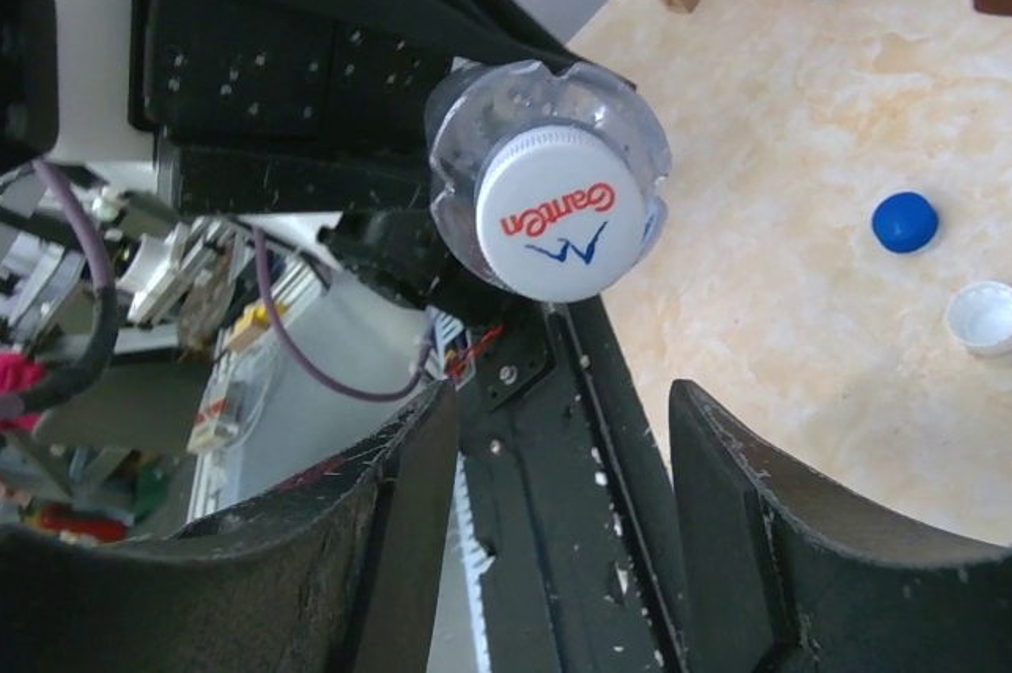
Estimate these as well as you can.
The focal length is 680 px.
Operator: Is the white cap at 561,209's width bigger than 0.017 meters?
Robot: Yes
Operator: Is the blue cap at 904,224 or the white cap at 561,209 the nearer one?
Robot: I'd say the white cap.
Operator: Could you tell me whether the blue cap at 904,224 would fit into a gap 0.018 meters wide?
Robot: No
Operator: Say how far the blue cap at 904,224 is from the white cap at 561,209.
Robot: approx 0.272 meters
